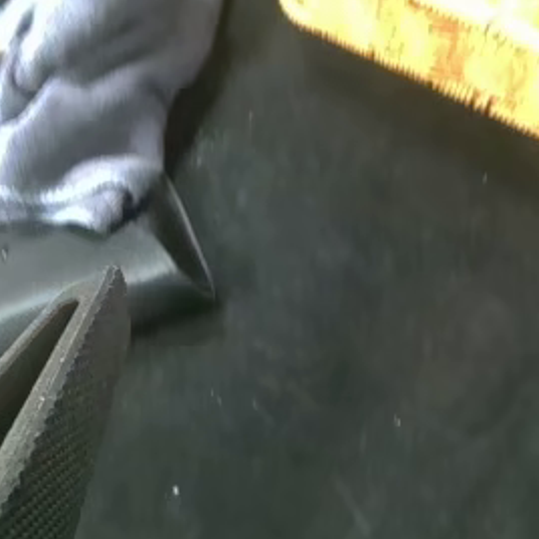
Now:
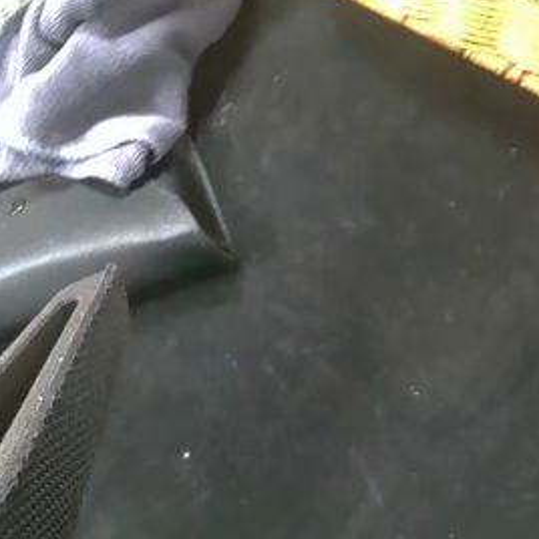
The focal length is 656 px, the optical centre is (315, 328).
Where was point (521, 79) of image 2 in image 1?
[489, 107]
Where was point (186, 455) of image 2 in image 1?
[175, 491]
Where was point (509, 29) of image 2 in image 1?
[472, 59]
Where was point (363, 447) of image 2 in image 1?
[348, 478]
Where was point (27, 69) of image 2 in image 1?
[3, 118]
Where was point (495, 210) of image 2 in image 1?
[469, 237]
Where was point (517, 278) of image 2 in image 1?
[494, 304]
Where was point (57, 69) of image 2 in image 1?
[32, 117]
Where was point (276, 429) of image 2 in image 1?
[263, 463]
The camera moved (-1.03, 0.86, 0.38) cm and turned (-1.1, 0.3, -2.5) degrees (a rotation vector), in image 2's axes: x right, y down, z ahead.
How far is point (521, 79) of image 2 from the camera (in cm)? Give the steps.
Same point in image 1: (489, 107)
Lens distortion: small
Without the rotation = (489, 107) rotated by (1.1, -0.3, 2.5) degrees = (496, 101)
Disparity in x = 496 − 521 = -25 px
Pixels from centre = 496 − 315 = 181 px
Depth = (focal length × move right − pixels from centre × move ahead) ÷ disparity = (656 × (-1.03) − 181 × 0.38) ÷ (-25) = (-675.68 − 68.78) ÷ (-25) = -744.46 ÷ (-25) = 29.8 cm
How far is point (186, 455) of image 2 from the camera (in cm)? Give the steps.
Same point in image 1: (175, 491)
Lens distortion: small
Without the rotation = (175, 491) rotated by (1.1, -0.3, 2.5) degrees = (165, 472)
Disparity in x = 165 − 186 = -21 px
Pixels from centre = 165 − 315 = -150 px
Depth = (focal length × move right − pixels from centre × move ahead) ÷ disparity = (656 × (-1.03) − (-150) × 0.38) ÷ (-21) = (-675.68 − (-57)) ÷ (-21) = -618.68 ÷ (-21) = 29.5 cm
